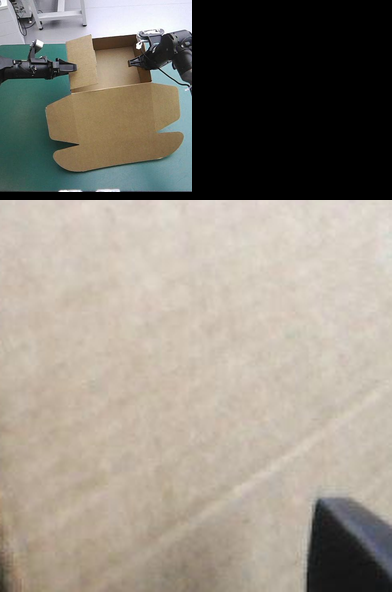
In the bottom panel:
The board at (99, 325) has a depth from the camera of 11 centimeters.
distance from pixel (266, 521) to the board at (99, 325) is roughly 5 centimeters
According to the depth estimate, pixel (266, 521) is 15 centimeters from the camera.
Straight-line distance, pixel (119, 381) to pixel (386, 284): 8 centimeters.
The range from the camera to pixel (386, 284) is 17 centimeters.
